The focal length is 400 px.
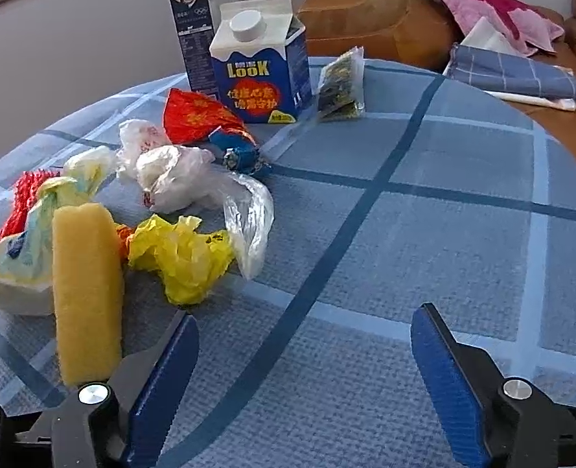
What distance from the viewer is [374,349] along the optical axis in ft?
0.53

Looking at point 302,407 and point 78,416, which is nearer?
point 78,416

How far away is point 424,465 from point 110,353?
0.14 meters

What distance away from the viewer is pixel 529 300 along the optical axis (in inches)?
6.25

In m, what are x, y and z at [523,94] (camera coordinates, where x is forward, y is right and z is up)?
(0.831, 0.590, 0.344)

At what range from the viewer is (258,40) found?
311mm

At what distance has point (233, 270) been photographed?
0.21 m

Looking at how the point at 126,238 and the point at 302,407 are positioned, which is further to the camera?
the point at 126,238

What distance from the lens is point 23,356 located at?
179 millimetres

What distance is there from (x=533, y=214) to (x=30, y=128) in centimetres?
162.2

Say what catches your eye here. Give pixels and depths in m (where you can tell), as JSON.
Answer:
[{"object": "red wrapper", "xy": [196, 115], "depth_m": 0.325}, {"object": "pale plastic bag", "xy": [28, 255], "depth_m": 0.187}, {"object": "crumpled yellow bag", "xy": [183, 258], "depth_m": 0.181}, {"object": "clear plastic bag", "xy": [251, 216]}, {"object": "yellow sponge", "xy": [89, 287], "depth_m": 0.168}]

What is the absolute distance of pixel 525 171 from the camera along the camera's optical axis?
23.5 cm

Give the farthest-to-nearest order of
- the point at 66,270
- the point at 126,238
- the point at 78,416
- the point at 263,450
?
the point at 126,238, the point at 66,270, the point at 263,450, the point at 78,416

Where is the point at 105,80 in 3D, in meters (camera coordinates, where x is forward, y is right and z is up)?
(1.556, -0.817, 0.670)

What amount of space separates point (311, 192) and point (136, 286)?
4.97 inches

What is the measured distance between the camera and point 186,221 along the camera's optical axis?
18.6cm

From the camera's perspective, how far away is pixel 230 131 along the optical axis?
10.54 inches

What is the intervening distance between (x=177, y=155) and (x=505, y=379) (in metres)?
0.21
